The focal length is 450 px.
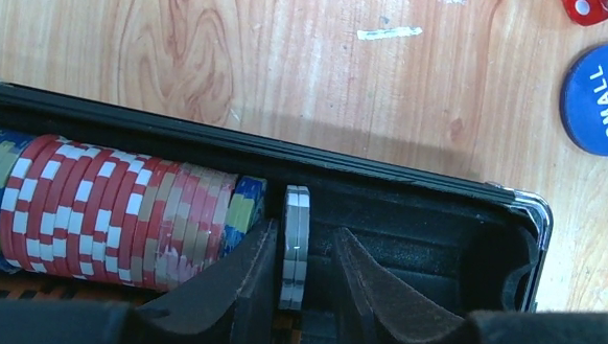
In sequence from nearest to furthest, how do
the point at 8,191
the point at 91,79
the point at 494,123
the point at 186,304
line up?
1. the point at 186,304
2. the point at 8,191
3. the point at 91,79
4. the point at 494,123

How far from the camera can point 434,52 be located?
0.179m

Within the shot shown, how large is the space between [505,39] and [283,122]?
9.7 cm

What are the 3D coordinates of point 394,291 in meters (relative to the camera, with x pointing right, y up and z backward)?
(0.018, -0.023, -0.089)

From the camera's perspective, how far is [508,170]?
0.190 meters

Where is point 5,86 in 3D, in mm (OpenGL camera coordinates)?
(-82, 24, -123)

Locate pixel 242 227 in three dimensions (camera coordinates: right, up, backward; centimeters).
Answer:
(-1.7, -1.6, -12.9)

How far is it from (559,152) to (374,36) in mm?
96

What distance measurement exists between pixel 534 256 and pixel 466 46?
0.085 metres

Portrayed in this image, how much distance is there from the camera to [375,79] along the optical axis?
0.176 m

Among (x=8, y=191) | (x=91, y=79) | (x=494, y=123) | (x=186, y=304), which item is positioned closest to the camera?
(x=186, y=304)

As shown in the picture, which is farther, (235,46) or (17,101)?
(235,46)

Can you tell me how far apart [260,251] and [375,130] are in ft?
0.280

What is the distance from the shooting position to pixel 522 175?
0.191 meters

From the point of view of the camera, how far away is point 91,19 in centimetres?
15.7

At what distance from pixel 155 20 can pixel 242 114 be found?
4.5 cm

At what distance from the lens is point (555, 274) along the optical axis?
199mm

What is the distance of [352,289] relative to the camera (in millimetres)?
89

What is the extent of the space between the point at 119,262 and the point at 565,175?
0.181 meters

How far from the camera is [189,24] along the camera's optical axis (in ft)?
0.532

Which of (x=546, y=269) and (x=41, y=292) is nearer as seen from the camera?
(x=41, y=292)

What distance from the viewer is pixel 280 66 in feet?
0.556

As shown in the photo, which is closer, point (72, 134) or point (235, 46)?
point (72, 134)
